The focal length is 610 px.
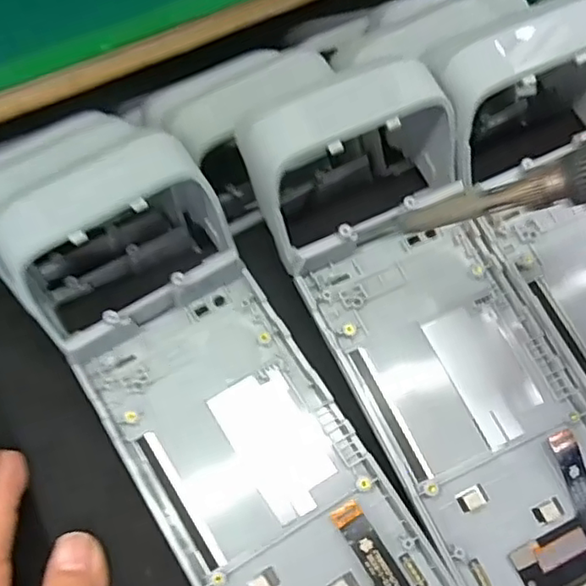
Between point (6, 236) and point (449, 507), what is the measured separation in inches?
7.52

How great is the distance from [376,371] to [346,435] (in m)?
0.030

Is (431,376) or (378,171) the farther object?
(378,171)

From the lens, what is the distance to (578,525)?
226 mm

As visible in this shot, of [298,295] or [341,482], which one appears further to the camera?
[298,295]

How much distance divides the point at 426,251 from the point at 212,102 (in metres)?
0.114

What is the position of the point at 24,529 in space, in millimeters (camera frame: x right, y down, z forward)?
(-101, 89, 217)

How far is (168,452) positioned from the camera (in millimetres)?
229

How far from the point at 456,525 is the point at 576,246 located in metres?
0.130

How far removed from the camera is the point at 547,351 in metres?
0.252

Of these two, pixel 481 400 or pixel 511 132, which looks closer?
pixel 481 400

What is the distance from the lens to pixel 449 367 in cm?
24.7

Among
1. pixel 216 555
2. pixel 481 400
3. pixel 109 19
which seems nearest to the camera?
pixel 216 555

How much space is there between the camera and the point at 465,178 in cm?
26.4

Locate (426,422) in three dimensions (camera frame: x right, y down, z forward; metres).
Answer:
(0.053, 0.052, 0.240)

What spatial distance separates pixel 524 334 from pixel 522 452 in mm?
48

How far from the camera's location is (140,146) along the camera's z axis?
0.233 meters

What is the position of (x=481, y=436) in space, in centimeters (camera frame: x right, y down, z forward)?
(7.4, 5.6, 23.8)

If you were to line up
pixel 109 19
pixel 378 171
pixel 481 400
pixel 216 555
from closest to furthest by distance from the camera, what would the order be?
pixel 216 555 < pixel 481 400 < pixel 378 171 < pixel 109 19

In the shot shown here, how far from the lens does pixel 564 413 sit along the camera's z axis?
24.1 centimetres

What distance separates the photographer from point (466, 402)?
0.796 ft

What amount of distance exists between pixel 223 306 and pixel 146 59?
13.4cm

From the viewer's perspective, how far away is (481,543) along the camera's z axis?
22.3 cm
